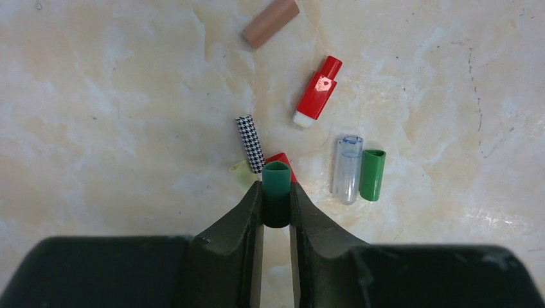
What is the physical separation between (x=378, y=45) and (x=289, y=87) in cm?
5.3

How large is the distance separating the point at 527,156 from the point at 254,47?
0.586 ft

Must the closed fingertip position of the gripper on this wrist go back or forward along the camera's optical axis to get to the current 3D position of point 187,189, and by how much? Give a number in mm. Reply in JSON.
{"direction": "forward", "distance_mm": 33}

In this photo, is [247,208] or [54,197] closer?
[247,208]

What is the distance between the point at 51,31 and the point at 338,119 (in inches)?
6.67

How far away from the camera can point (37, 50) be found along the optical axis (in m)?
0.156

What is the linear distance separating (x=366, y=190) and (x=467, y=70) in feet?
0.291

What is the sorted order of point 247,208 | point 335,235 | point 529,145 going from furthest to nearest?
point 529,145 → point 247,208 → point 335,235

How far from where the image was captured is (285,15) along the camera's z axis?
141 mm

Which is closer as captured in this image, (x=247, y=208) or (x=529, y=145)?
(x=247, y=208)

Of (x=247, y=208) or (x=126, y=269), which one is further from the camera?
(x=247, y=208)

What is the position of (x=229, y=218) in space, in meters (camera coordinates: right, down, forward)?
(-0.016, 0.022, 0.094)

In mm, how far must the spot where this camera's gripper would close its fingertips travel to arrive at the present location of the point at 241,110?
52

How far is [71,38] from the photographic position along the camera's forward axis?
0.154m

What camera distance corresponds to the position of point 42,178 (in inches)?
7.18

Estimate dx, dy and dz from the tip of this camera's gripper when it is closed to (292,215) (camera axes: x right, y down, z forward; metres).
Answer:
(0.006, 0.004, -0.043)

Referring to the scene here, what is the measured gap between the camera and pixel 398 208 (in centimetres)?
18.4

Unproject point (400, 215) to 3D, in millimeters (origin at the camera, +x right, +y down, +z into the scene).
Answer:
(83, 42, 186)

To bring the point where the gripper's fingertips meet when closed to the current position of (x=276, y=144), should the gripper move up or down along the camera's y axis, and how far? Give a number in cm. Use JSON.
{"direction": "up", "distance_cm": 2.5}

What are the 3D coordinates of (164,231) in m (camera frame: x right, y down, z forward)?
(-0.079, 0.055, 0.194)

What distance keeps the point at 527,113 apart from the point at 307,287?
18.0cm

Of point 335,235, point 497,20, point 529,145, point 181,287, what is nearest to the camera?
point 181,287

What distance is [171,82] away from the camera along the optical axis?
0.161m

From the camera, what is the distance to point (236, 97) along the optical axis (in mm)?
162

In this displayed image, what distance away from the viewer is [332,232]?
0.268 feet

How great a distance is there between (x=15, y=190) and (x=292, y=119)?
0.634 ft

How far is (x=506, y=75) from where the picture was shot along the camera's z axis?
0.508 feet
